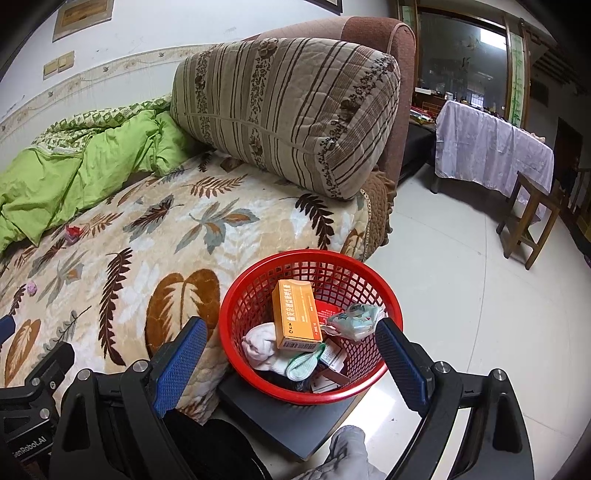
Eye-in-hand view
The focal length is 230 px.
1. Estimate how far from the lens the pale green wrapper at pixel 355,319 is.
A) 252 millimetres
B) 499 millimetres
A
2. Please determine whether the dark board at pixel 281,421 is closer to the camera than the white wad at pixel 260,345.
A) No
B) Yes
A
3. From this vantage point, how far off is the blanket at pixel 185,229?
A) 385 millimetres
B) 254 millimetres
A
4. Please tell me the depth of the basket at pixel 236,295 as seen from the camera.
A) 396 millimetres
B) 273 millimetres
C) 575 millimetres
B
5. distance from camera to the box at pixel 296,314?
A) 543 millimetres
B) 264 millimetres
B
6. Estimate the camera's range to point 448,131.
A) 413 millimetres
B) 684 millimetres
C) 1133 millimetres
C
